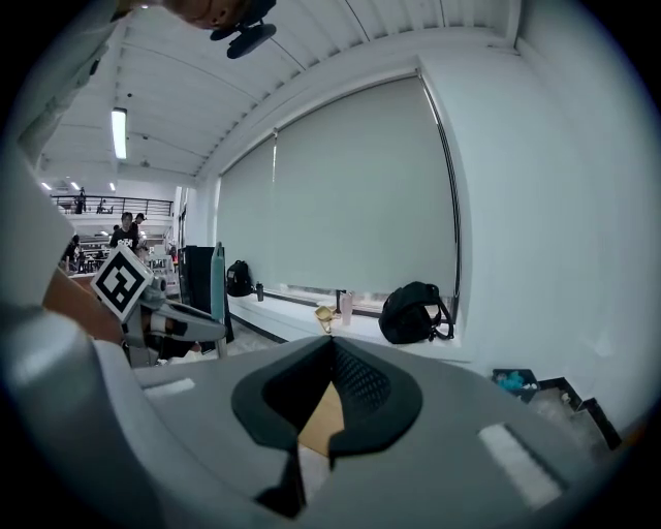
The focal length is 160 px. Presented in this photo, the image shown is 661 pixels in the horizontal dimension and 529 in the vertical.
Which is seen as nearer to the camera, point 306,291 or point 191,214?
point 306,291

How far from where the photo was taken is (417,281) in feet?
3.149

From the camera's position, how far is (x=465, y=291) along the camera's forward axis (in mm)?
764

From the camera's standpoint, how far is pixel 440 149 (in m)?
0.846

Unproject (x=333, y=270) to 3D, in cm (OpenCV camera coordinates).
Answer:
(-1.0, 5.9, 134.4)

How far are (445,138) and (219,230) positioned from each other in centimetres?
334.9

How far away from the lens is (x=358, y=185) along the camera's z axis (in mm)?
1166

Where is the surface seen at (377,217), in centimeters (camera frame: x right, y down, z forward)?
(32.4, -34.4, 112.4)

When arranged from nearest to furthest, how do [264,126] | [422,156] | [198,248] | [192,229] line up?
1. [422,156]
2. [198,248]
3. [264,126]
4. [192,229]

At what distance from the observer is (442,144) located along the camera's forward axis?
0.830 m

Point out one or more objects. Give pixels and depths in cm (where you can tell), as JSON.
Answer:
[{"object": "black bag", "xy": [414, 310], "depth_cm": 79.9}, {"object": "upright broom", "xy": [216, 284], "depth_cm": 20.9}, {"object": "window ledge", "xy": [300, 315]}]

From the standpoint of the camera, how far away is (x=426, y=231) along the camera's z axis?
38.40 inches

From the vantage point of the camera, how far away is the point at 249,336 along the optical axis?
161.1 centimetres

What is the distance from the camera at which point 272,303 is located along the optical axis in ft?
5.540

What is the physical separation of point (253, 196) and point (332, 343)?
2.244m

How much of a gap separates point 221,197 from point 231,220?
69.7cm

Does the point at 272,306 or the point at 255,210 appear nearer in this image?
the point at 272,306

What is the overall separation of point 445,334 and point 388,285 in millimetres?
515
